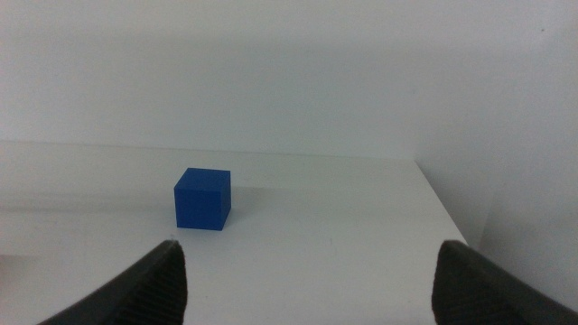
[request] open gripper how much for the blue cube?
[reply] It's about 6.3 cm across.
